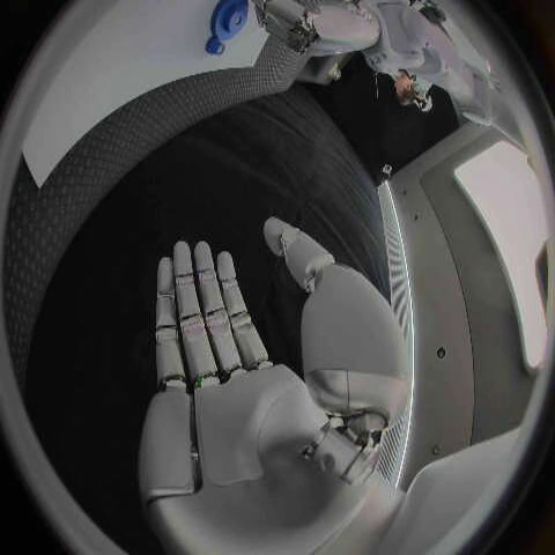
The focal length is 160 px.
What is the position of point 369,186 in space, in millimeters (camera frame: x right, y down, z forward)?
(1619, -1202, 2152)

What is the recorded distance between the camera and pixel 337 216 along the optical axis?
3.909 ft

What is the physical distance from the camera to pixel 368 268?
130.8cm

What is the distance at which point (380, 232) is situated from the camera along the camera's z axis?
1.88 meters

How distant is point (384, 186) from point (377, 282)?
84.49 inches

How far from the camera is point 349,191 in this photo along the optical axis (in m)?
1.53

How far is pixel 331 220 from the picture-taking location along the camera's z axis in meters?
1.13

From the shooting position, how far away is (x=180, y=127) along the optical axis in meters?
0.19

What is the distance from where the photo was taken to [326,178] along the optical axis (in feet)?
4.15

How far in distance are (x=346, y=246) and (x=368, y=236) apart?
2.010ft

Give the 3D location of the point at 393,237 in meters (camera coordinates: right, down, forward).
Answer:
(1.718, -0.438, 1.794)

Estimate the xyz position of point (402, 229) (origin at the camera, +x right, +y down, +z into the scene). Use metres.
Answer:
(1.796, -0.515, 1.666)

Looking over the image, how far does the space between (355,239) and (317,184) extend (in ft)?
1.77

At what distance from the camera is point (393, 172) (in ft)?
7.29

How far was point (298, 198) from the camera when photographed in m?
0.96

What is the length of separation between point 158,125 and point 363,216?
1.93 metres
